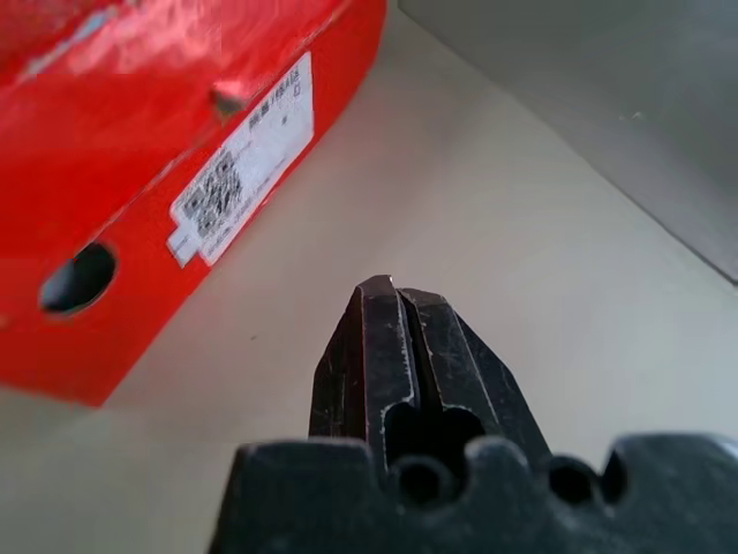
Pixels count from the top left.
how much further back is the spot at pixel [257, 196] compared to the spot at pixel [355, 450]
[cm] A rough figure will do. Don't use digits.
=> eleven centimetres
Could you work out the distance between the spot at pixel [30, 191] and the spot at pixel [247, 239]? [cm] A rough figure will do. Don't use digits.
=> eight centimetres
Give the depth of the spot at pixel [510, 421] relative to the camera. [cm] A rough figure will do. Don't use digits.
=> six centimetres
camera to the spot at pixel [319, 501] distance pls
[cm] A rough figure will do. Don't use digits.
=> five centimetres
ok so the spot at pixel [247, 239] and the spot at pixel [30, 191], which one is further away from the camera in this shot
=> the spot at pixel [247, 239]
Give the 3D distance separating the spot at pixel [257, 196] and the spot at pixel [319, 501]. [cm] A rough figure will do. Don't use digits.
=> thirteen centimetres
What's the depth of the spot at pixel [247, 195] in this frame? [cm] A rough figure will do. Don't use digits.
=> fifteen centimetres
